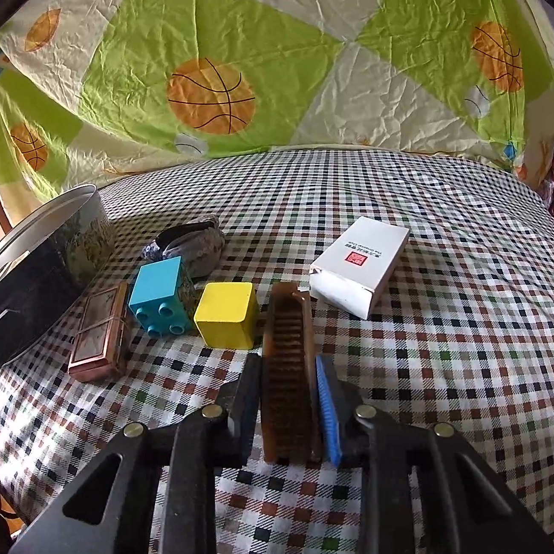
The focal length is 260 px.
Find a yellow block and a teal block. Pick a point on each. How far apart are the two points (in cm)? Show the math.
Yellow block: pixel (227, 312), depth ≈ 13.0 cm
Teal block: pixel (163, 298), depth ≈ 13.4 cm
Gap in the image plane ≈ 3.9 cm
Depth gap = 13.4 − 13.0 = 0.4 cm
Straight-line distance = √(gap in the image plane² + depth gap²) = √(3.9² + 0.4²) = 3.9 cm
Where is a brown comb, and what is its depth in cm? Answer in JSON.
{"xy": [291, 435], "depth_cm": 9.7}
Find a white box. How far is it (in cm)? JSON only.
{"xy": [350, 275], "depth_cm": 14.0}
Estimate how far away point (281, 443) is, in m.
0.095
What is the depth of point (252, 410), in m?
0.087
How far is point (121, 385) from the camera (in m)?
0.124
